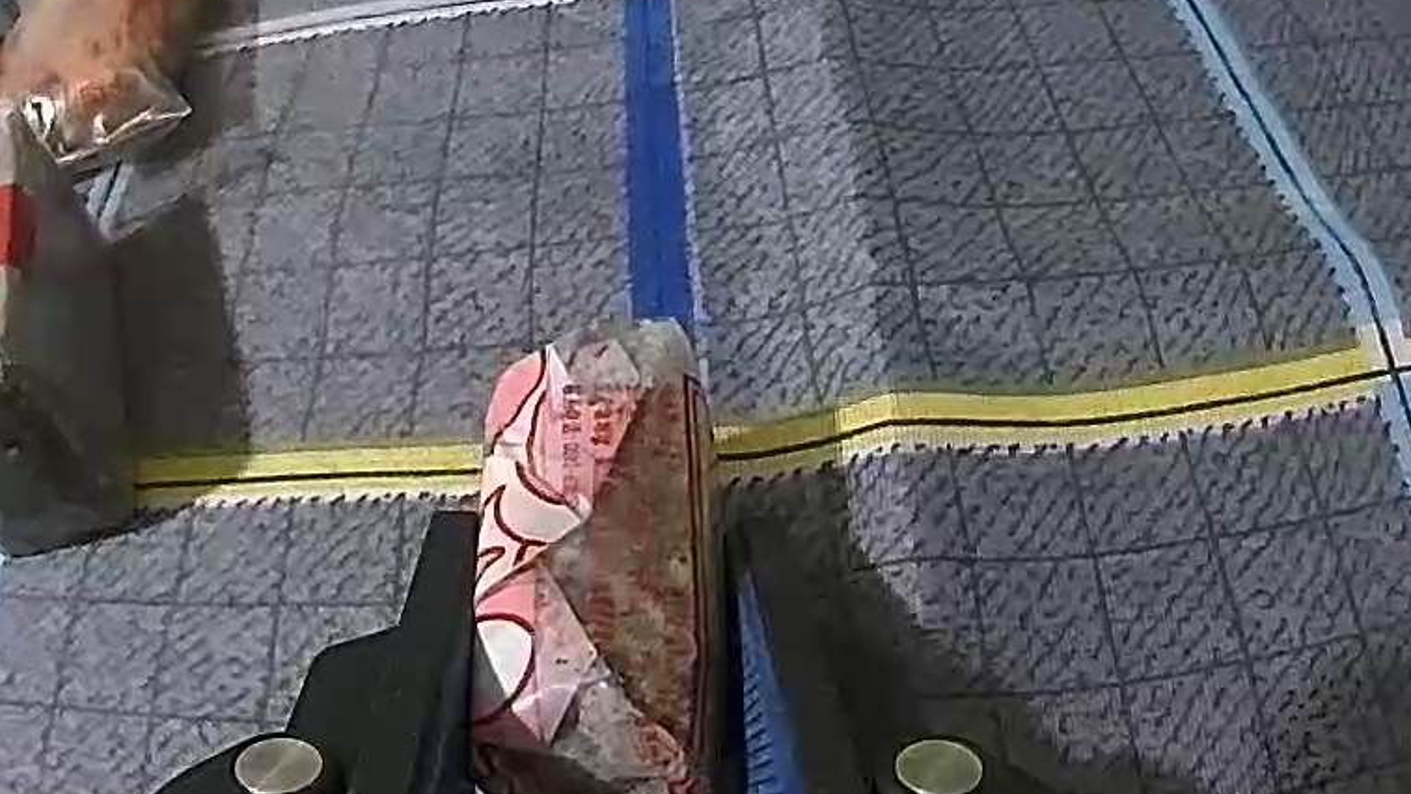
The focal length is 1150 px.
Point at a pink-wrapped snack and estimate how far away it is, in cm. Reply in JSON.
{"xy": [599, 556], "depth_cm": 10.1}
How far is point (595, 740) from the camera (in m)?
0.090
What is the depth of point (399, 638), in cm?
9.2
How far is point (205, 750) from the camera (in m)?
0.128
